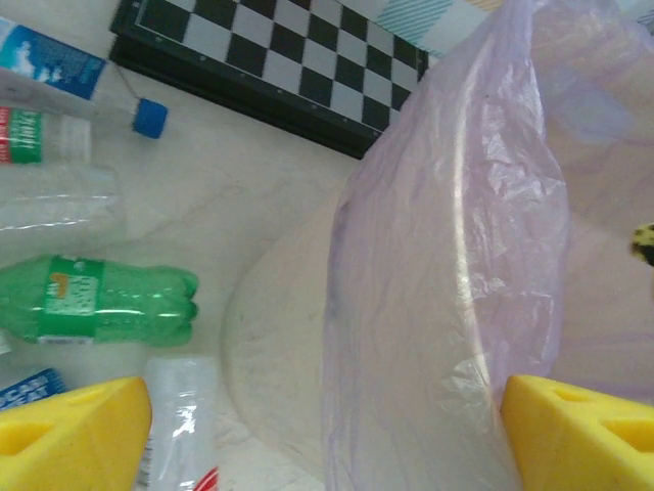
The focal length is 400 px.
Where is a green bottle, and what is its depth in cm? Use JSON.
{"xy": [57, 299], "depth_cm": 25.6}
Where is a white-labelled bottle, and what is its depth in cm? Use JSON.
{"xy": [180, 459], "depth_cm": 31.2}
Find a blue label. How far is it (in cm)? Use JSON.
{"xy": [31, 53], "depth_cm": 29.1}
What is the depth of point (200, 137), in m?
0.398
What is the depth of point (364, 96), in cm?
46.5
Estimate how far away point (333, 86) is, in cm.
44.6
